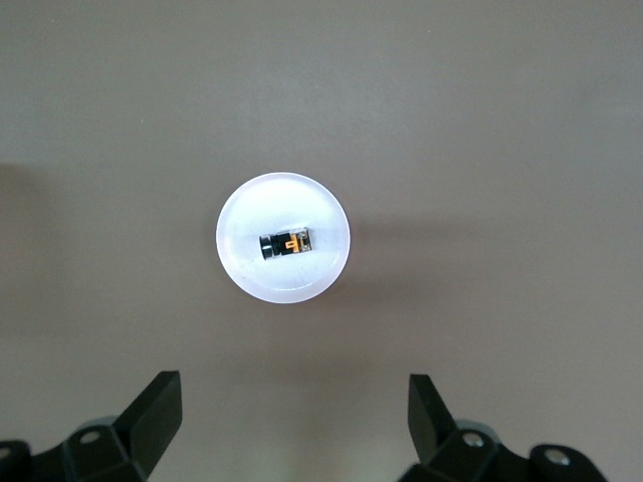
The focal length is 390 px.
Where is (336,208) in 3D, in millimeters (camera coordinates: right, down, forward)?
(16, -47, 535)

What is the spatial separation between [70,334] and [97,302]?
2.79 inches

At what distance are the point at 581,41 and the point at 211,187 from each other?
52.5cm

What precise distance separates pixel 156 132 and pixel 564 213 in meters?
0.578

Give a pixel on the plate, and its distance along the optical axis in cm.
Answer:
[322, 271], 55.9 cm

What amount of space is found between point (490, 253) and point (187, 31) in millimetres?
511

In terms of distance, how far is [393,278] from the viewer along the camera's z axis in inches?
22.25

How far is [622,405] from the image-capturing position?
1.973ft

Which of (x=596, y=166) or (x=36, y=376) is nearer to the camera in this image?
(x=596, y=166)

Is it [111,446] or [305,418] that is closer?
[111,446]

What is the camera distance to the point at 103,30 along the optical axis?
50.1cm

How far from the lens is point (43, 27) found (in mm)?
501

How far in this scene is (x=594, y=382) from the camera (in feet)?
1.948

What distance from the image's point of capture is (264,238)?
1.730 ft

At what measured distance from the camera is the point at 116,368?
59.8 cm

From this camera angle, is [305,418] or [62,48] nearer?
[62,48]

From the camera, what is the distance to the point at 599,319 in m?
0.574

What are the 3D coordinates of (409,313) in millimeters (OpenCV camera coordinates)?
(126, 105, 575)
